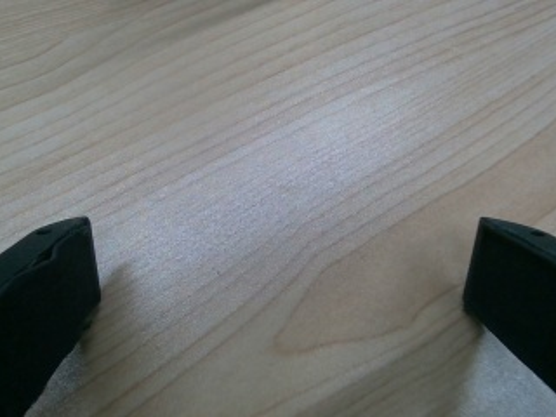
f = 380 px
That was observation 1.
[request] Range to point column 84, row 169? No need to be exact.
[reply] 11 cm
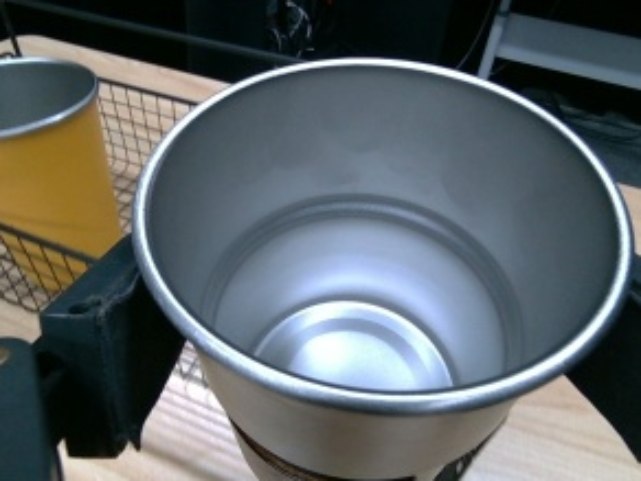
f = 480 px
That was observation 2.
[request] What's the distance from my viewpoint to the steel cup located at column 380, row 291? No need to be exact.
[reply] 13 cm
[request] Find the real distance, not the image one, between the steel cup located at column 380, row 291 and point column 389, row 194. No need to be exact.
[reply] 3 cm
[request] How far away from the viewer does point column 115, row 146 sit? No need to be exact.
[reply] 40 cm
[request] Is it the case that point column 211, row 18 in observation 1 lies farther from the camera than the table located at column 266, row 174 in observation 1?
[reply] yep
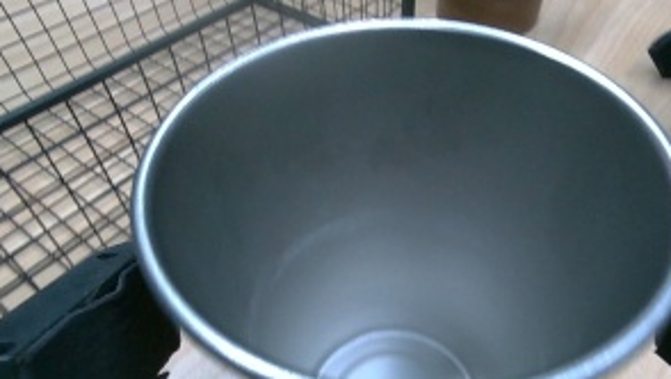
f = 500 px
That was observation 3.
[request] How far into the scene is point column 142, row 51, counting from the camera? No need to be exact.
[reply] 17 cm
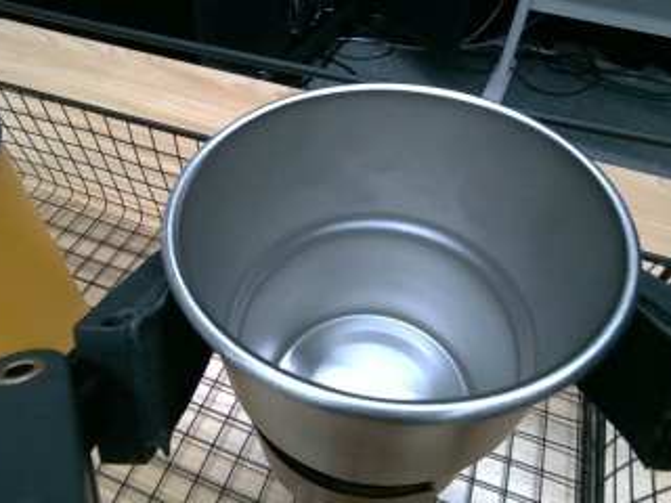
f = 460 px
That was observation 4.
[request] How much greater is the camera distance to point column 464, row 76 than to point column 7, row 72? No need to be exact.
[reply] 124 cm
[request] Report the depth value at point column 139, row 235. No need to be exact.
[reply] 27 cm
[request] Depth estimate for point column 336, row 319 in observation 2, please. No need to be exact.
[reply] 13 cm
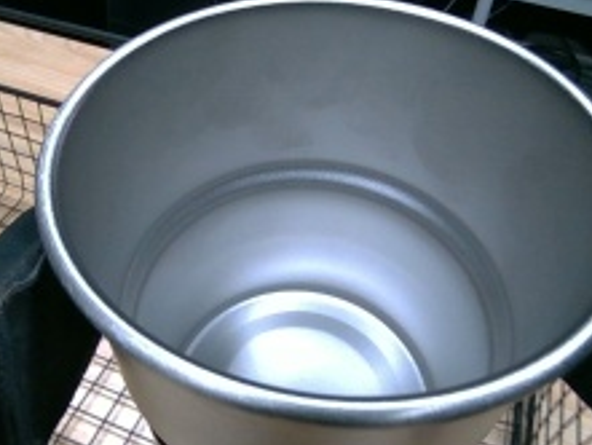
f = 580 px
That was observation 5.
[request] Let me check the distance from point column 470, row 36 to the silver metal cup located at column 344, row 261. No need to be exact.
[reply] 5 cm
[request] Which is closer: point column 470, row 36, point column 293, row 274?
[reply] point column 470, row 36
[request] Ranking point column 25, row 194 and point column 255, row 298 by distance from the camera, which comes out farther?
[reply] point column 25, row 194
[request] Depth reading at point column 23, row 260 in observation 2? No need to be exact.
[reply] 27 cm
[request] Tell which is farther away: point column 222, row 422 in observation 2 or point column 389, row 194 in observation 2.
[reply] point column 222, row 422 in observation 2
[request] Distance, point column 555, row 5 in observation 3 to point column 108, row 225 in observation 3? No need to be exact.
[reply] 32 cm
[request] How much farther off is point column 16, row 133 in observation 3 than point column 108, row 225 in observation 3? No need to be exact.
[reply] 5 cm
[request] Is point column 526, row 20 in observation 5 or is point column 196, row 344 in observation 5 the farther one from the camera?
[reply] point column 526, row 20 in observation 5
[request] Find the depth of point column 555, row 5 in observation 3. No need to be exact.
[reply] 35 cm
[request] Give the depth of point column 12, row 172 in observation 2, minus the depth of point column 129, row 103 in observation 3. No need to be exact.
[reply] -7 cm
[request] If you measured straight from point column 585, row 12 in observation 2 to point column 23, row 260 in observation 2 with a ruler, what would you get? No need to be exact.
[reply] 191 cm
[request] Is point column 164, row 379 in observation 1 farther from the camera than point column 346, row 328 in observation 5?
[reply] nope
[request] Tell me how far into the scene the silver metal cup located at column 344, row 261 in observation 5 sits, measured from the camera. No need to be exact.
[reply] 13 cm
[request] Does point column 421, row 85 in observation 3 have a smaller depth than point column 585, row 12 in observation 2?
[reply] yep
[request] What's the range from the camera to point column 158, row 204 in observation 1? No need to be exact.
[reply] 11 cm
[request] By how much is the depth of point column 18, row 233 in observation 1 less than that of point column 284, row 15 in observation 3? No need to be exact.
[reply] 25 cm
